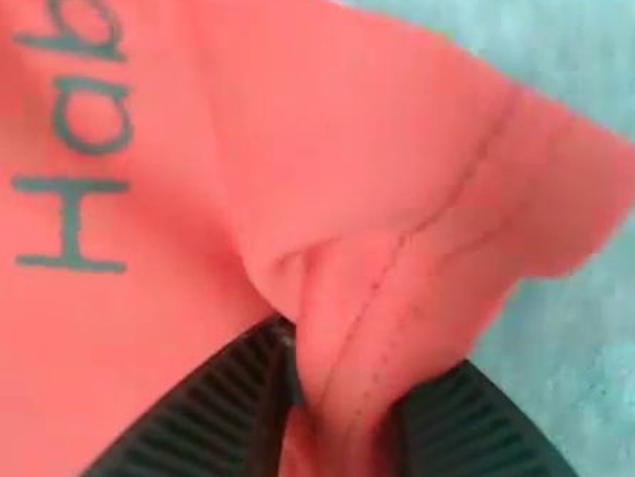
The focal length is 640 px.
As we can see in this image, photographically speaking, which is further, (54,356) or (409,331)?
(54,356)

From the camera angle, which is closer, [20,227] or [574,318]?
[20,227]

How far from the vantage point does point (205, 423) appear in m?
0.097

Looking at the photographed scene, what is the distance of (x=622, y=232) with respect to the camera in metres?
0.165

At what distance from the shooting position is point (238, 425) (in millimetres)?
98

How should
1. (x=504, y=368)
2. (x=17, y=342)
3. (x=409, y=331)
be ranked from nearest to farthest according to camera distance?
(x=409, y=331), (x=17, y=342), (x=504, y=368)

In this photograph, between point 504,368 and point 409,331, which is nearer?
point 409,331

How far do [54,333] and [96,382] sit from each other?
0.50 inches

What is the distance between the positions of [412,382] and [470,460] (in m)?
0.023

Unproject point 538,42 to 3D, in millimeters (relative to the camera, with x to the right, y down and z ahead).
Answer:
(51, -46, 144)

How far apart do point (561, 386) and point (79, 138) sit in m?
0.137

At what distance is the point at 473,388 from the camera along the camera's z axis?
0.103m

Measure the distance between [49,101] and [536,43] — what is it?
0.104 m

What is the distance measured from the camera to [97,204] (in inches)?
5.06

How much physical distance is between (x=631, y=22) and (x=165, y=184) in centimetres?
11.5

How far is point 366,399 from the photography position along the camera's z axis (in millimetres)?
114

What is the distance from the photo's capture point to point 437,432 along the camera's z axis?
0.310 feet

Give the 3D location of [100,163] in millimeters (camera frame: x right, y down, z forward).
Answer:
(-41, -14, 127)

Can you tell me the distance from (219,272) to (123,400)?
33 millimetres

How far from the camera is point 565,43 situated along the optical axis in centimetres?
14.6

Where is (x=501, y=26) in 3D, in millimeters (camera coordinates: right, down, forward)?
(42, -48, 141)

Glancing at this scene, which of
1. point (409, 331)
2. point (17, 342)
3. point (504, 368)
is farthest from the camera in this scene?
point (504, 368)

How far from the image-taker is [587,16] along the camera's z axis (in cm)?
14.5
